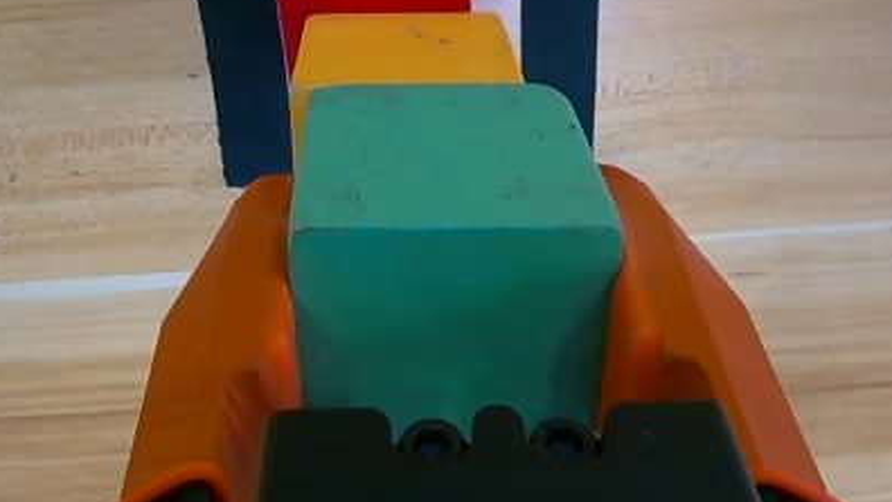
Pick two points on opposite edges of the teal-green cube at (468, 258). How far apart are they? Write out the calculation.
Real span ≈ 4.0 cm
Opposite edges: (289, 261), (620, 257)
Span in pixels = √((620 − 289)² + (261 − 257)²) = 331 px
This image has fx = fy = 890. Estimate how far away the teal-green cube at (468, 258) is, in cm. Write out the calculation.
Depth = focal length × real span / span in pixels = 890 × 4.0 / 331 = 10.8 cm
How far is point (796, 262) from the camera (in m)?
0.26
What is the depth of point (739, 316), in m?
0.10
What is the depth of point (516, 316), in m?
0.11
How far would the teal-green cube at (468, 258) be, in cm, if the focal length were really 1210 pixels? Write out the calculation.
Depth = focal length × real span / span in pixels = 1210 × 4.0 / 331 = 14.6 cm
